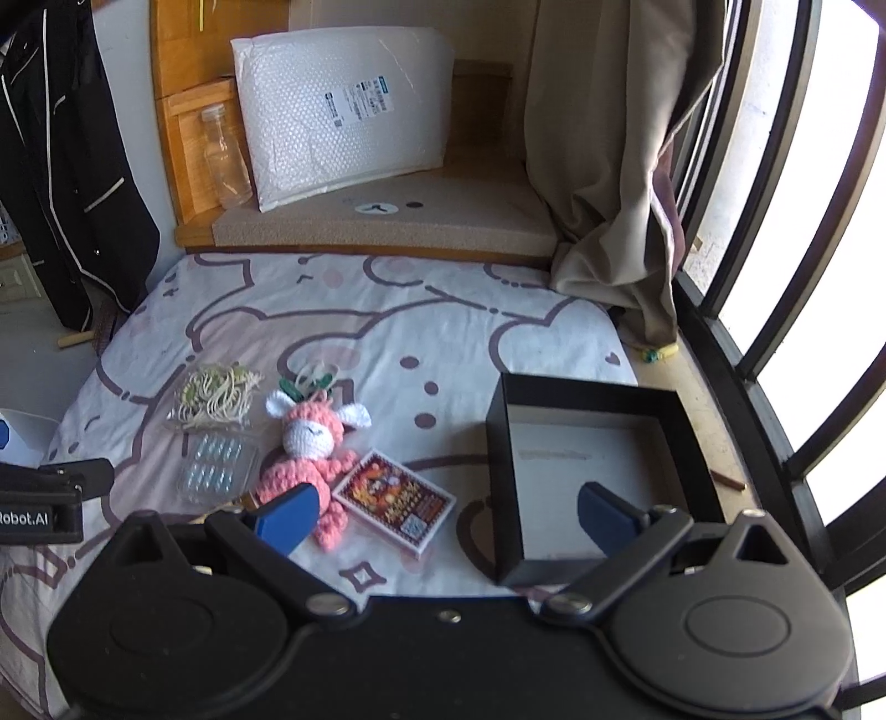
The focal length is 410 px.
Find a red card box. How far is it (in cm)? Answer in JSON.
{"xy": [395, 500], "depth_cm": 33.4}
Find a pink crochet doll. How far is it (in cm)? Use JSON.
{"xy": [313, 454], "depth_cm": 33.1}
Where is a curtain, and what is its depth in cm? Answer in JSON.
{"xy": [609, 166], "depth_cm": 46.4}
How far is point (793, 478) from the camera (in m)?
0.31
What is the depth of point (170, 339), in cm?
44.9
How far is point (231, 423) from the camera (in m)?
0.35
